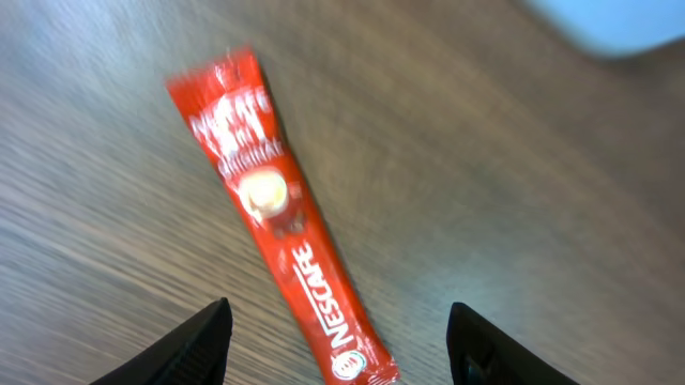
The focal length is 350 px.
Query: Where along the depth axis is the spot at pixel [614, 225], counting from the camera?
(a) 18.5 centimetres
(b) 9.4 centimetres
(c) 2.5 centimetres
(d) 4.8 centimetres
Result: (a) 18.5 centimetres
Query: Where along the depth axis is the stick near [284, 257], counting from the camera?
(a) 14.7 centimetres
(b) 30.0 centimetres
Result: (a) 14.7 centimetres
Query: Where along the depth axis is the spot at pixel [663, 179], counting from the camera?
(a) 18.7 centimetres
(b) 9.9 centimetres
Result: (a) 18.7 centimetres
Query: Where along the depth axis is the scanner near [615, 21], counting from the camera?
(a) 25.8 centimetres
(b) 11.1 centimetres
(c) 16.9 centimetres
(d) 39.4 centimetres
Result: (c) 16.9 centimetres
